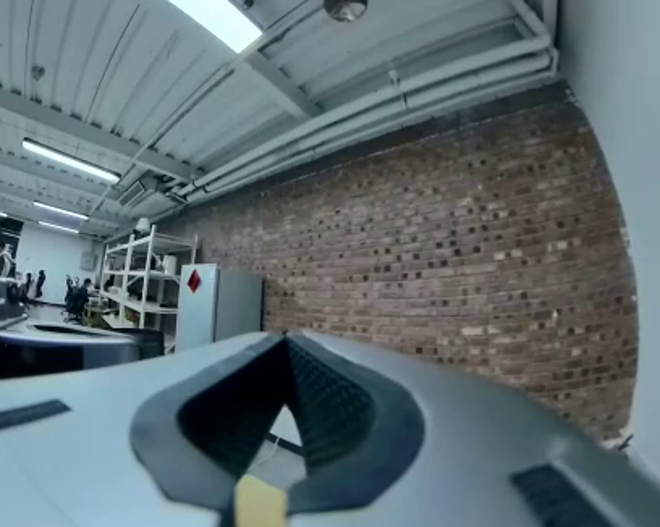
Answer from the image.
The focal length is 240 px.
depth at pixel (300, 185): 6.9 feet
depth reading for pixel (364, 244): 5.7 feet
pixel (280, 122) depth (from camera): 6.4 feet
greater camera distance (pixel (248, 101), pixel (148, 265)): pixel (148, 265)
